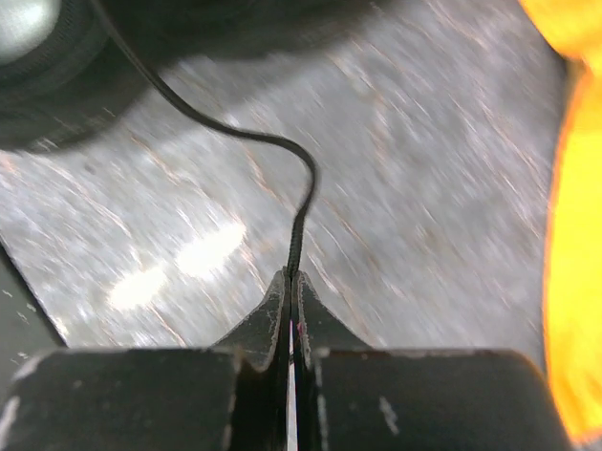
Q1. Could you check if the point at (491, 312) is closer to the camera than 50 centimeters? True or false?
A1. true

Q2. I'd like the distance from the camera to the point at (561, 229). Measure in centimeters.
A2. Its depth is about 25 centimeters.

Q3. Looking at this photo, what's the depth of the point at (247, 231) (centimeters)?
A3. Roughly 24 centimeters from the viewpoint.

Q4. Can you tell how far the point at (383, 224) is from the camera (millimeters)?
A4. Maybe 249 millimeters.

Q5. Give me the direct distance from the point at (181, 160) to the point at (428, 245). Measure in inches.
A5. approx 7 inches

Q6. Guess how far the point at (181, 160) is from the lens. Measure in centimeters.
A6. Estimated at 23 centimeters.

